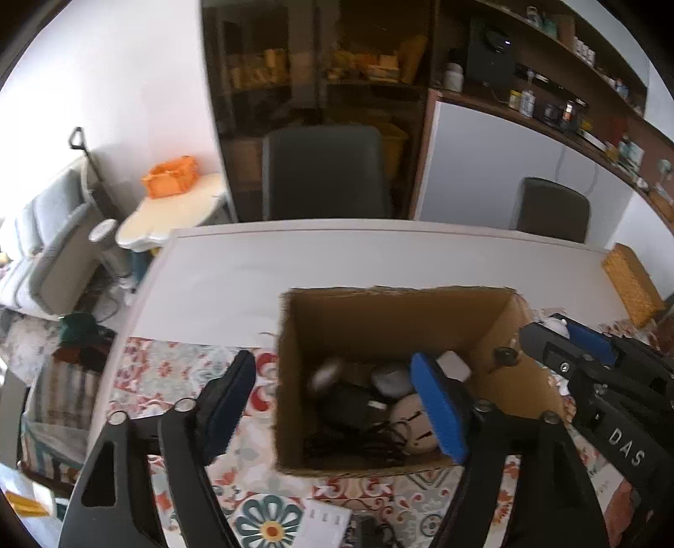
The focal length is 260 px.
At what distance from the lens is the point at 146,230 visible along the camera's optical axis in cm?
96.5

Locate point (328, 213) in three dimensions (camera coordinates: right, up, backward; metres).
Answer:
(-0.019, 0.234, -0.805)

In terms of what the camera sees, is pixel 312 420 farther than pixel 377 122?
No

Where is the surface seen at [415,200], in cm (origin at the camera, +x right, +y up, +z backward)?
(34.5, 36.8, -102.6)

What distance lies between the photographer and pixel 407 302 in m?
0.225

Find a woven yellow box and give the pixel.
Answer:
(632, 282)

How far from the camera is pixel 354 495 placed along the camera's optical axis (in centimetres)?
22.1

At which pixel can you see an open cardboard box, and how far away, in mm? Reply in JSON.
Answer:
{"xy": [391, 312], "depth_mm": 234}

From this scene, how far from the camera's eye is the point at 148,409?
0.271 metres

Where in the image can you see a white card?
(322,524)

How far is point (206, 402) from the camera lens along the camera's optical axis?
6.7cm

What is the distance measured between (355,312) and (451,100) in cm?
87.1

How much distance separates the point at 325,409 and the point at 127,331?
0.378 m

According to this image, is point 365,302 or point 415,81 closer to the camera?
point 365,302

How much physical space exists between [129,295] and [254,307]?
142.7cm

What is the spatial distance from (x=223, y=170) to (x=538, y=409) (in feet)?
4.002

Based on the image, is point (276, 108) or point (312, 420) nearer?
point (312, 420)

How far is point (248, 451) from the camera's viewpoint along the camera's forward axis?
253 mm

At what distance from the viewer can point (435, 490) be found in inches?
8.52

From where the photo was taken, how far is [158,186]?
3.602ft
